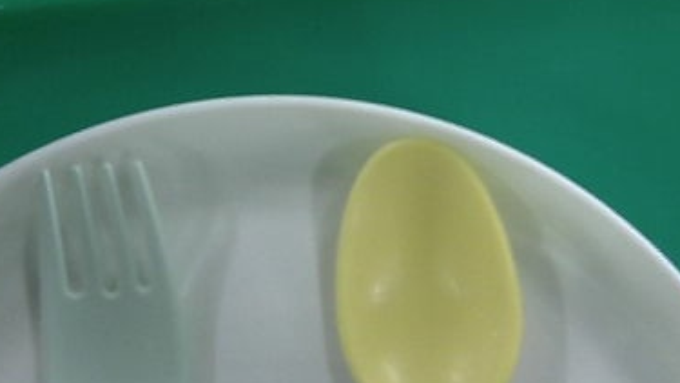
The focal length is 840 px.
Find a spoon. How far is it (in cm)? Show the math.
Location: (427, 276)
Edge pixels: (341, 338), (519, 338)
Apparent size = 519 − 341 = 178 px
True size ≈ 3.2 cm
Distance from the camera = focal length × true size ÷ apparent size = 840 × 3.2 ÷ 178 = 15.1 cm
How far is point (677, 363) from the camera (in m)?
0.156
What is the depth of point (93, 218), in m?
0.149
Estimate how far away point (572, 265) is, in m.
0.159
